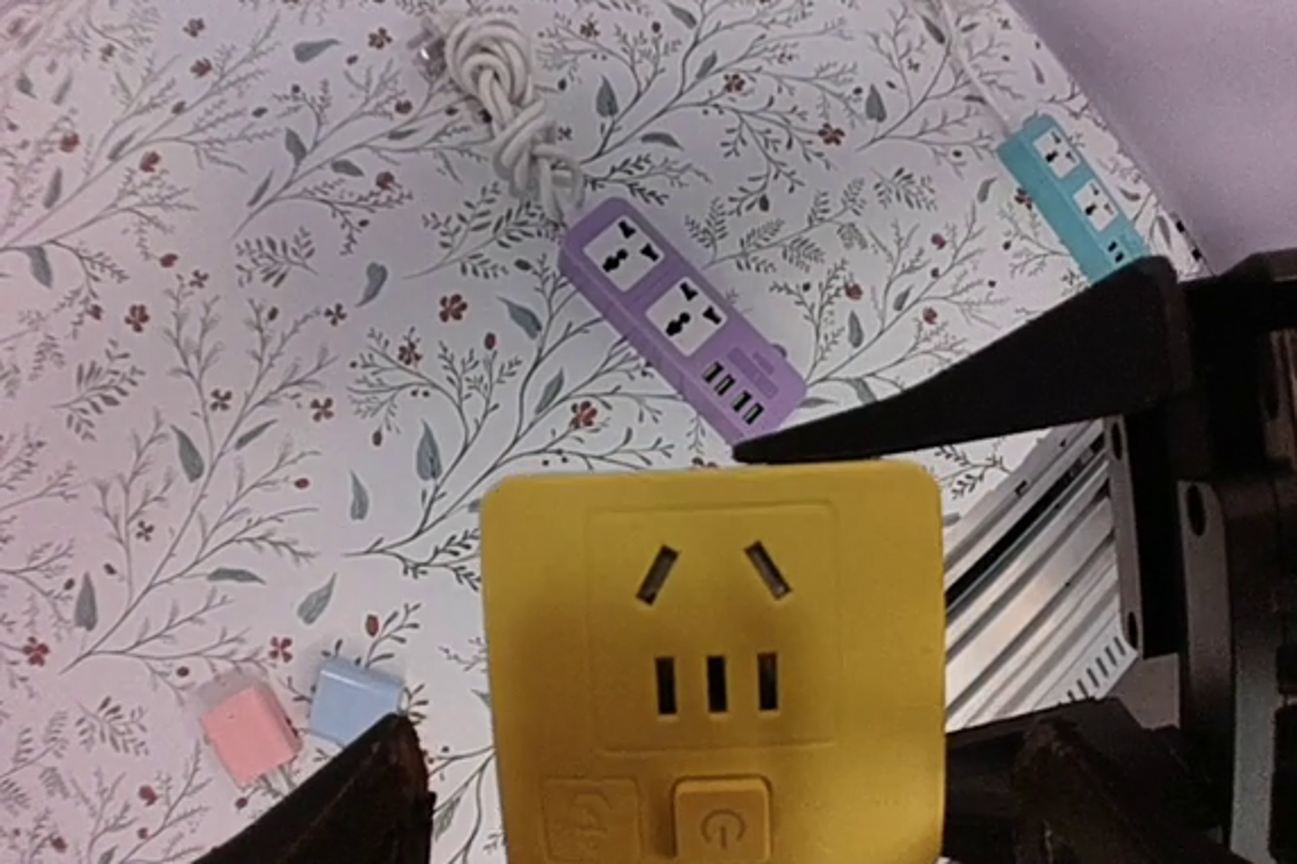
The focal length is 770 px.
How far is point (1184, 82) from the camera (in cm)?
57.4
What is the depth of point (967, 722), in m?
0.432
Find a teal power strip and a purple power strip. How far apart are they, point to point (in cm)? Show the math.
Teal power strip: pixel (1050, 168), depth ≈ 52.6 cm
Purple power strip: pixel (742, 384), depth ≈ 42.0 cm
Offset across the image ≈ 28.2 cm
Depth offset = 52.6 − 42.0 = 10.6 cm
Total distance = √(offset across the image² + depth offset²) = √(28.2² + 10.6²) = 30.1 cm
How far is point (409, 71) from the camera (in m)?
0.448
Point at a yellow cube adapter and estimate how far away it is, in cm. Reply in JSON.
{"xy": [717, 638], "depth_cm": 9.3}
